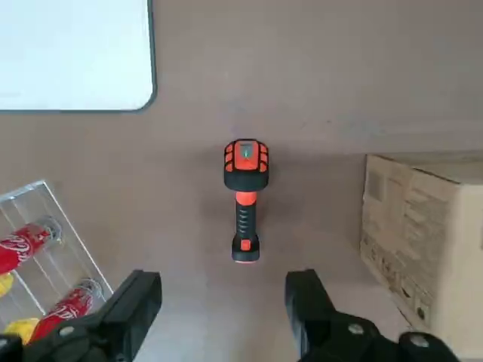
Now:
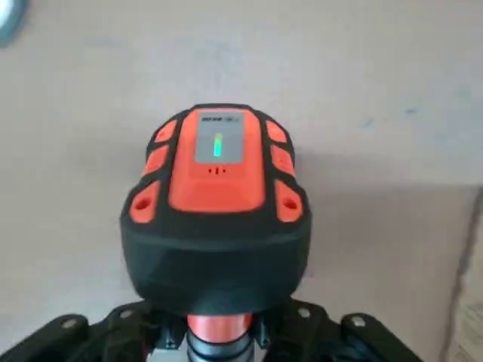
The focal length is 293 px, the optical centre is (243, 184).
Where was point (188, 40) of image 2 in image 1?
[227, 100]
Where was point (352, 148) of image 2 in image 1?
[304, 142]
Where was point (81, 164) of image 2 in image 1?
[181, 159]
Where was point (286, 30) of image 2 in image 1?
[270, 92]
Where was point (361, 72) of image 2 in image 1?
[305, 107]
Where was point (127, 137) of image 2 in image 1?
[202, 145]
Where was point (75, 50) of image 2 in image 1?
[177, 109]
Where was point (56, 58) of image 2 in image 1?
[169, 113]
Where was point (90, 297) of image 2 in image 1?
[187, 223]
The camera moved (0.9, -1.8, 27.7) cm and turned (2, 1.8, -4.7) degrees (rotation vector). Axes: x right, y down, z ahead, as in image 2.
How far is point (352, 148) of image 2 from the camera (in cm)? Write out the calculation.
Match in image 1: (304, 142)
Lens distortion: small
Without the rotation = (304, 142) rotated by (-2, -1.8, 4.7) degrees = (297, 157)
Shift in x = 297 − 352 = -55 px
Pixels from centre = 297 − 243 = 54 px
Depth = (focal length × move right − pixels from centre × move ahead) ÷ shift = (293 × 0.9 − 54 × 27.7) ÷ (-55) = (263.7 − 1495.8) ÷ (-55) = -1232.1 ÷ (-55) = 22.4 cm
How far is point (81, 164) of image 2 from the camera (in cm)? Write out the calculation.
Match in image 1: (181, 159)
Lens distortion: small
Without the rotation = (181, 159) rotated by (-2, -1.8, 4.7) degrees = (173, 164)
Shift in x = 173 − 81 = 92 px
Pixels from centre = 173 − 243 = -70 px
Depth = (focal length × move right − pixels from centre × move ahead) ÷ shift = (293 × 0.9 − (-70) × 27.7) ÷ 92 = (263.7 − (-1939)) ÷ 92 = 2202.7 ÷ 92 = 23.9 cm
